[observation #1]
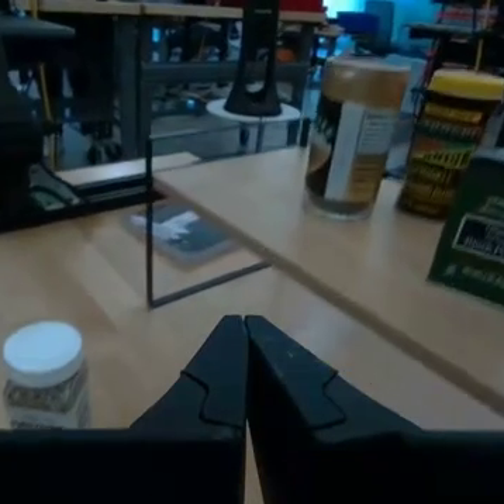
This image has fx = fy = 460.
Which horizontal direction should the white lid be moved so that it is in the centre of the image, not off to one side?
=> Right.
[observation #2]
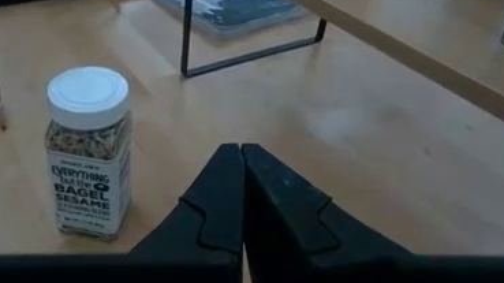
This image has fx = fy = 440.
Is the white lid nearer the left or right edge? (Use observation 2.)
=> Left.
